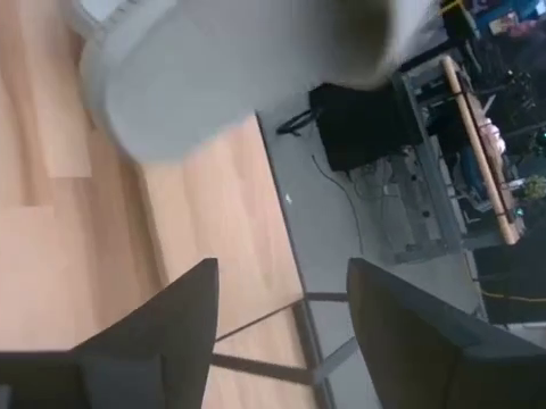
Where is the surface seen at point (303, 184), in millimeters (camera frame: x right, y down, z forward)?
(168, -113, 2111)

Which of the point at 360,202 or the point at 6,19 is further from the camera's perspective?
the point at 360,202

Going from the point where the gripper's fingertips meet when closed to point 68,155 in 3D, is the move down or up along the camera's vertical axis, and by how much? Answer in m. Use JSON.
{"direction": "up", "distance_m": 0.066}

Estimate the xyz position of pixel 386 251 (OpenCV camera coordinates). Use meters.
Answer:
(0.819, 0.344, 2.719)

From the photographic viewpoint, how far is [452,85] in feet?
7.628

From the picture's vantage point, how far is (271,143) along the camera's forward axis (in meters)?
1.985

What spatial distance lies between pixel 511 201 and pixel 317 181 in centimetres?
122.8

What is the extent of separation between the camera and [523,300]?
12.523 feet

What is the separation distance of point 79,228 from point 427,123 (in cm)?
246.8

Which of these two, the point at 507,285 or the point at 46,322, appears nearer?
the point at 46,322

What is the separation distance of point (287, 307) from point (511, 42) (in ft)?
11.658

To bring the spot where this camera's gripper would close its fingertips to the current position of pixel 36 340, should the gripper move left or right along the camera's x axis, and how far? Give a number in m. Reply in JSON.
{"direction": "left", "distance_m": 0.188}

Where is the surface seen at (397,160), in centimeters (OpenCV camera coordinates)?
(95.7, -33.8, 289.1)

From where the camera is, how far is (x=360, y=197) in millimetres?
2629

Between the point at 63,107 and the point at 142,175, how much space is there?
10.1 cm

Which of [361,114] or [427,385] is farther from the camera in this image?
[361,114]

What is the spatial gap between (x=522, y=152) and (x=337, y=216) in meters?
1.618

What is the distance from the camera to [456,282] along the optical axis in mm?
3701

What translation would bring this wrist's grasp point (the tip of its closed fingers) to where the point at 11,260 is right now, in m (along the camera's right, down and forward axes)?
(-0.210, 0.025, 0.166)

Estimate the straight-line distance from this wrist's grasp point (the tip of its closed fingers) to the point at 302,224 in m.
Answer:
1.905

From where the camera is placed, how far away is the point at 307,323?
1.645 feet

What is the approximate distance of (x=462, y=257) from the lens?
3.992 meters

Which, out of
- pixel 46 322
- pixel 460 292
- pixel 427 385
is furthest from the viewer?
pixel 460 292

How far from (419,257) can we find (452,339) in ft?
9.133

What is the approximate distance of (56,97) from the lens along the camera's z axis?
341 millimetres

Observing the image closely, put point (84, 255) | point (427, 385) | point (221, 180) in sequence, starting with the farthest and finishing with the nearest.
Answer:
point (221, 180), point (84, 255), point (427, 385)

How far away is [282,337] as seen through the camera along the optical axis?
1.509 ft
